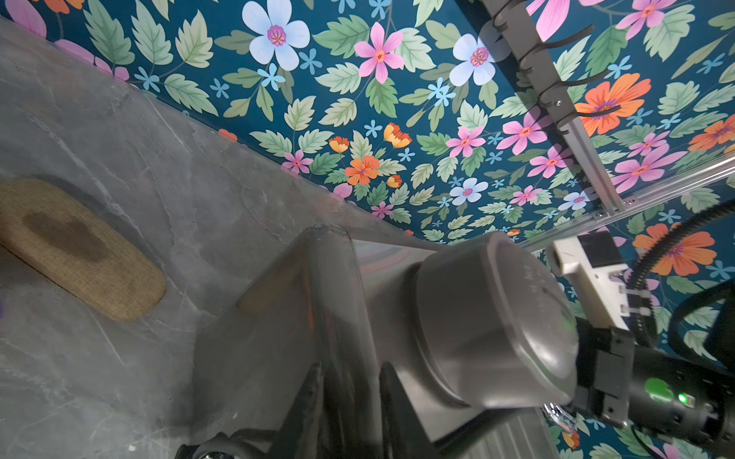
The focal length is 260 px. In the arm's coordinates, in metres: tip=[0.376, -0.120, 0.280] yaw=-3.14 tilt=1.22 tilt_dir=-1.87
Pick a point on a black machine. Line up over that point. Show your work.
Black machine: at (647, 391)
Going straight down, the gripper lands at: (355, 376)
Gap right in the image ≈ 0.228 m
Gap up in the image ≈ 0.008 m (as if seen from straight overhead; perspective puts the point's pixel below the landing spot)
Image right, in the arm's axes = (cos(yaw), sin(yaw)) = (cos(-3.14), sin(-3.14)) = (-1.000, -0.002)
Image up, in the arm's axes = (-sin(yaw), cos(yaw)) = (0.002, -1.000)
Move = gap right × image right + gap up × image up = 0.228 × (-1.000, -0.002) + 0.008 × (0.002, -1.000) = (-0.228, -0.008) m
New position = tip + move = (0.376, -0.120) + (-0.228, -0.008) = (0.148, -0.128) m
Length of the move = √((-0.228)² + (-0.008)²) = 0.228 m
Lined up to begin with (within 0.02 m)? 0.228 ≥ 0.02, so no
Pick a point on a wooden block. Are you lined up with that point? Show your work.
Wooden block: at (54, 235)
Going straight down, the gripper lands at: (355, 376)
Gap right in the image ≈ -0.157 m
Gap up in the image ≈ 0.117 m
Image right, in the arm's axes = (cos(yaw), sin(yaw)) = (cos(-3.14), sin(-3.14)) = (-1.000, -0.002)
Image up, in the arm's axes = (-sin(yaw), cos(yaw)) = (0.002, -1.000)
Move = gap right × image right + gap up × image up = -0.157 × (-1.000, -0.002) + 0.117 × (0.002, -1.000) = (0.157, -0.117) m
New position = tip + move = (0.376, -0.120) + (0.157, -0.117) = (0.533, -0.237) m
Length of the move = √(0.157² + (-0.117)²) = 0.196 m
Lined up (within 0.02 m)? 0.196 ≥ 0.02, so no
